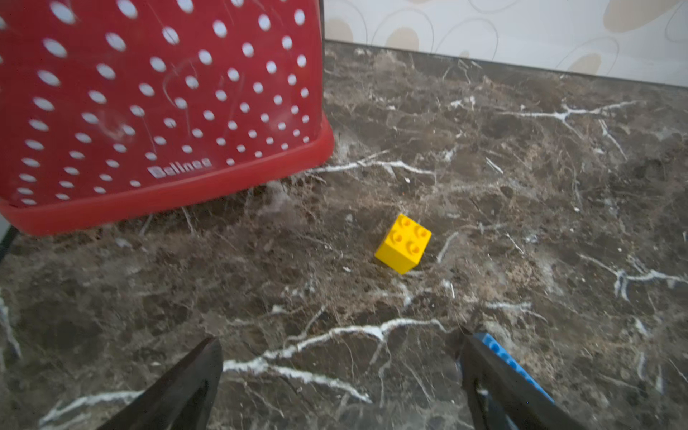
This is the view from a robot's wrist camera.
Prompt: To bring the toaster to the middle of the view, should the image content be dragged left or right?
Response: right

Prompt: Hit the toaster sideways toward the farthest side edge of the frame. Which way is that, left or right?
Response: right

